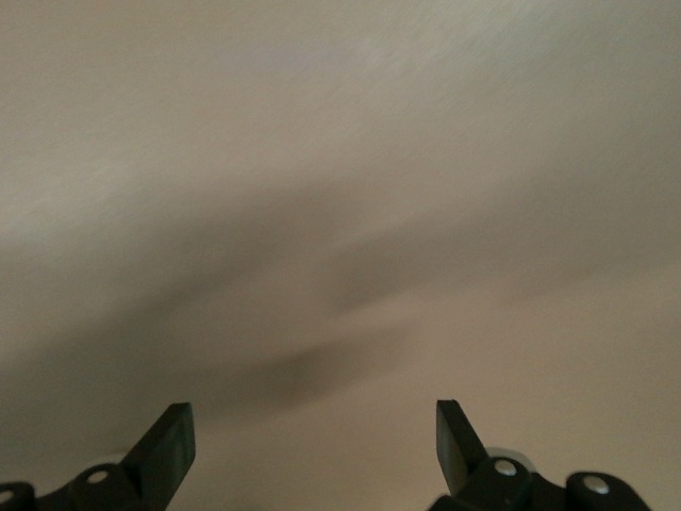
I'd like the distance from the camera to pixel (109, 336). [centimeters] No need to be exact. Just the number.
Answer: 24
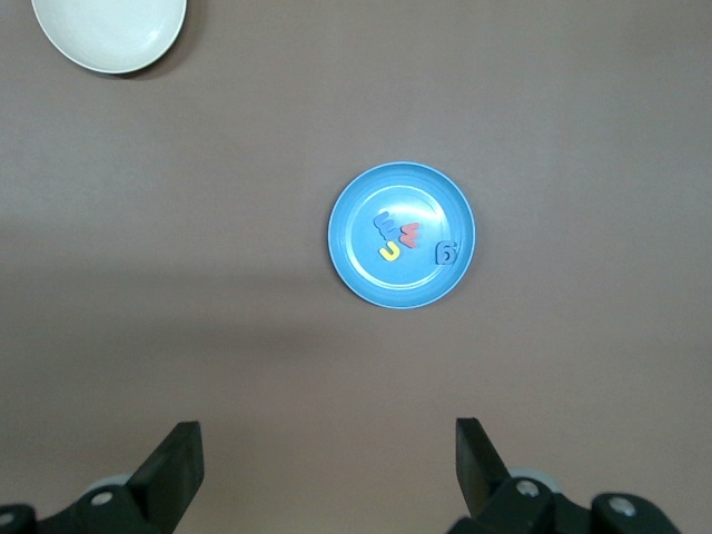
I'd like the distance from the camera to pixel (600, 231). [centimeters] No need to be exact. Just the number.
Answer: 60
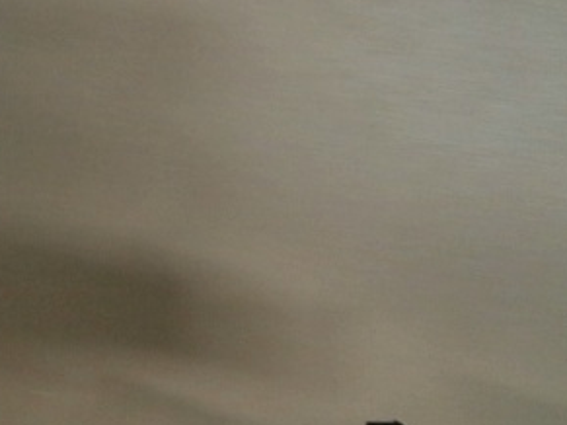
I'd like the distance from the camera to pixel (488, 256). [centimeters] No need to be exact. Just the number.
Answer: 22
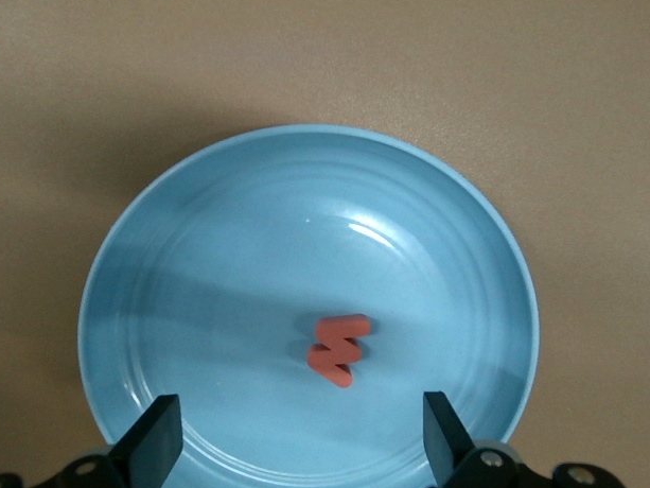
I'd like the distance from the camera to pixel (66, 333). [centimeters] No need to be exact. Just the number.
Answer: 19
